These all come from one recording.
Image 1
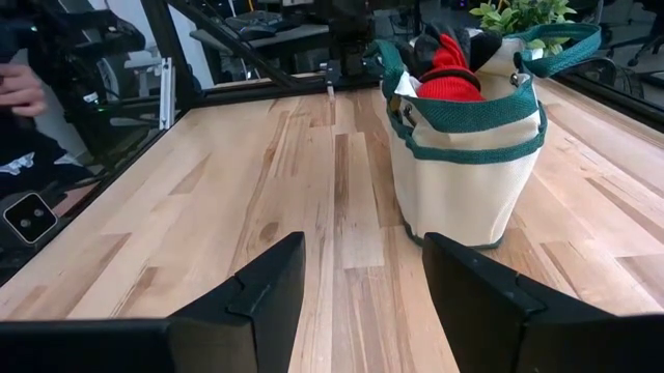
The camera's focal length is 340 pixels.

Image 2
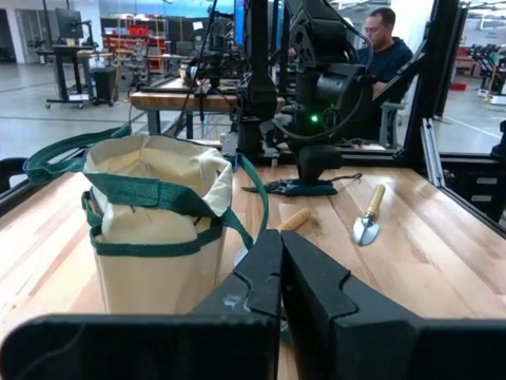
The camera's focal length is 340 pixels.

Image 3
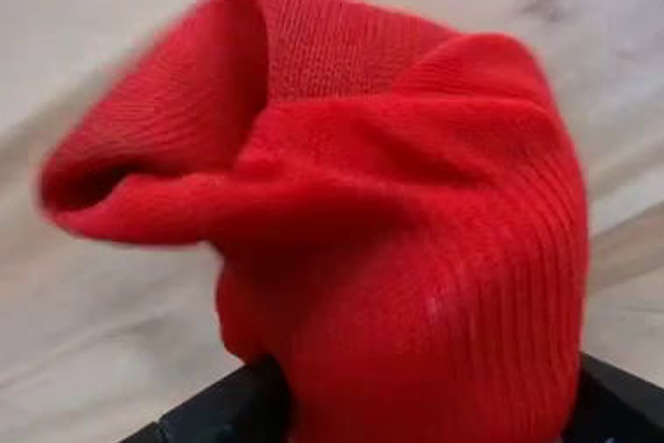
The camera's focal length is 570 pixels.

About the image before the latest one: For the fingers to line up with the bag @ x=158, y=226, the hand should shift 7.6 cm to the left.
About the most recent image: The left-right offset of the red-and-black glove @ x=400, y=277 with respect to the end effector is 0.6 cm to the left.
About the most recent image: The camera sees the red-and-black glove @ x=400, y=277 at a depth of 8.0 cm.
